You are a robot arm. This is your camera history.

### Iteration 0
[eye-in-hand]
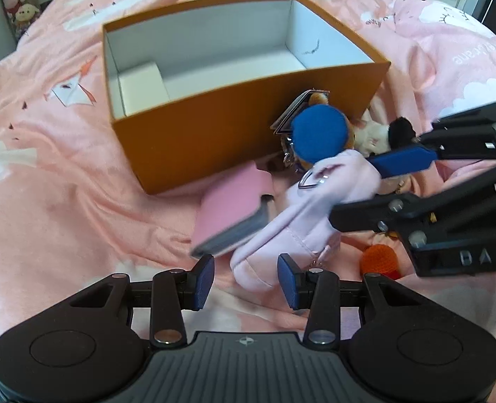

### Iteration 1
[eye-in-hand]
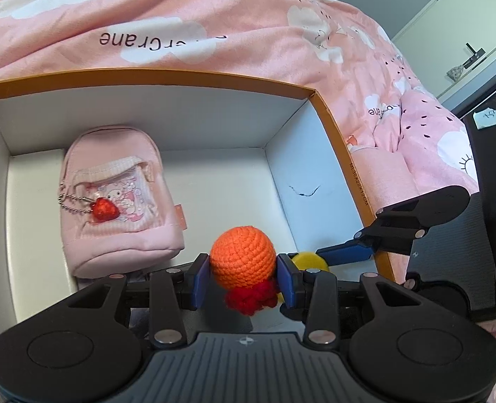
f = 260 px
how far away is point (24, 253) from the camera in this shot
145 mm
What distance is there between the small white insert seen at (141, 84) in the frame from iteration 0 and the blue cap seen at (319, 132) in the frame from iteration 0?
251 mm
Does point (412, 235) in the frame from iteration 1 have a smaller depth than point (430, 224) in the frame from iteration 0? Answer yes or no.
no
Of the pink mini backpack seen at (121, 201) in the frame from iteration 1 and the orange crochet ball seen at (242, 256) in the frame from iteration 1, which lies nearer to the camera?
the orange crochet ball
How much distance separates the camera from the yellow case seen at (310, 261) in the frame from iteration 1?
207 mm
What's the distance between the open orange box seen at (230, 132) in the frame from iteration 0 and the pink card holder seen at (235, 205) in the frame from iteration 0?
70 mm
